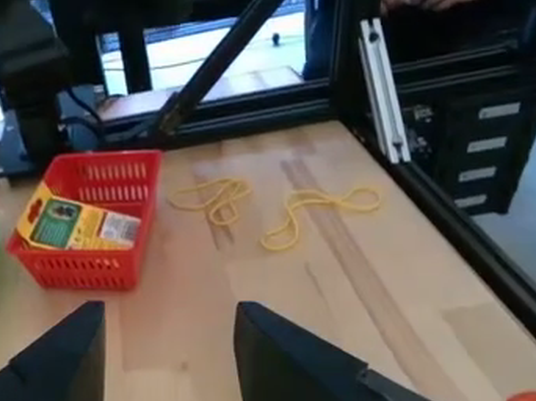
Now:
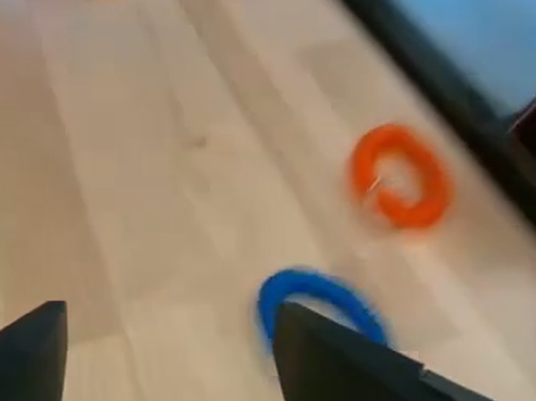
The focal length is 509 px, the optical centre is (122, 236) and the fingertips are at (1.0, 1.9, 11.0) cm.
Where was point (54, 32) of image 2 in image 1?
[240, 280]
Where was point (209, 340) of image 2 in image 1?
out of view
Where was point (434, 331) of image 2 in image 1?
out of view
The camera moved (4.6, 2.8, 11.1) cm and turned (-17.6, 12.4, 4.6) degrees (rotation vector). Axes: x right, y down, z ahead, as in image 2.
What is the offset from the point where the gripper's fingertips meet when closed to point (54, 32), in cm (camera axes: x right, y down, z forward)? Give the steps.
In image 1: (240, 280)
Lens distortion: small
Without the rotation = (240, 280) rotated by (17.6, -12.4, -4.6) degrees = (125, 117)
Disparity in y = 117 - 32 = 85 px
Pixels from centre = 117 - 236 = -119 px
Depth = (focal length * move down - pixels from centre * move ahead) / disparity = (509 * 2.8 - (-119) * 11.1) / 85 = (1425.2 - (-1320.9)) / 85 = 2746.1 / 85 = 32.3 cm
Right of the camera = (x - centre x) * depth / focal length = (54 - 122) * 32.3 / 509 = -4.3 cm
Down from the camera = (y - centre y) * depth / focal length = (32 - 236) * 32.3 / 509 = -12.9 cm
Offset = (right, down, depth) - fingertips = (-4.3, -12.9, 32.3) - (1.0, 1.9, 11.0) = (-5.3, -14.8, 21.3) cm
Between the fingers? no
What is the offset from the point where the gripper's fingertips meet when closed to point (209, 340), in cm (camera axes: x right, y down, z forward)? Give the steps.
In image 1: out of view, so can't triangulate
Depth: about 20.7 cm
Right of the camera = (x - centre x) * depth / focal length = (209 - 122) * 20.7 / 509 = 3.5 cm
Down from the camera = (y - centre y) * depth / focal length = (340 - 236) * 20.7 / 509 = 4.2 cm
Offset = (right, down, depth) - fingertips = (3.5, 4.2, 20.7) - (1.0, 1.9, 11.0) = (2.5, 2.3, 9.7) cm
Between the fingers? no
